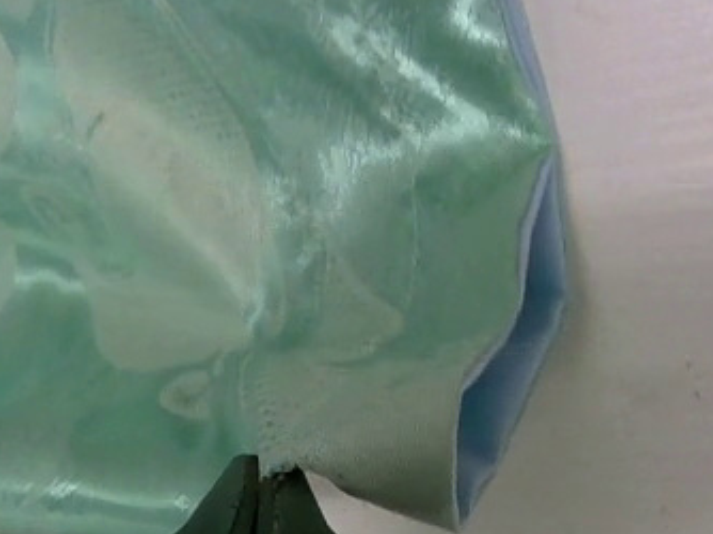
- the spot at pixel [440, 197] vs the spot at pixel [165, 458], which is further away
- Seen from the camera, of the spot at pixel [440, 197] and the spot at pixel [165, 458] the further one is the spot at pixel [165, 458].
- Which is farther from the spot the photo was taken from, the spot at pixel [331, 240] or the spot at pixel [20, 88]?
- Of the spot at pixel [331, 240] and the spot at pixel [20, 88], the camera is farther from the spot at pixel [20, 88].
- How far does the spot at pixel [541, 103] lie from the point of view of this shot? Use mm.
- From the lens, the spot at pixel [541, 103] is about 163 mm away.
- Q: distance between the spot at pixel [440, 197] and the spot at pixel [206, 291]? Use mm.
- Measured point to point, the spot at pixel [440, 197] and the spot at pixel [206, 291] are 65 mm apart.
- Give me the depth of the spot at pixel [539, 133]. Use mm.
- The distance between the lens and the spot at pixel [539, 133] is 163 mm.
